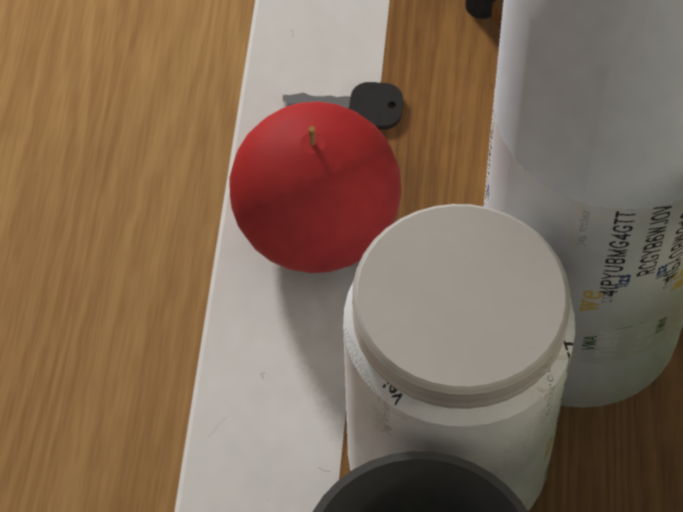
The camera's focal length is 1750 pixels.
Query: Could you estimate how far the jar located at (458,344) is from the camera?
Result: 59.2 cm from the camera.
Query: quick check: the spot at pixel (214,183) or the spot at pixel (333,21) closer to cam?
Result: The closer one is the spot at pixel (333,21).
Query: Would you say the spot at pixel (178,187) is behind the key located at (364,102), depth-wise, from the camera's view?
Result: Yes.
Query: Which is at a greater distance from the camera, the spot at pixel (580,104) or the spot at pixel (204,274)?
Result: It's the spot at pixel (204,274).
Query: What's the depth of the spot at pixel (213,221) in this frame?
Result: 153.6 cm or so.
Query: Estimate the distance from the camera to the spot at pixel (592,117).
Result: Somewhere near 55.6 cm.
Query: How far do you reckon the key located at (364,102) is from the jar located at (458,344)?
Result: Roughly 23.9 cm.
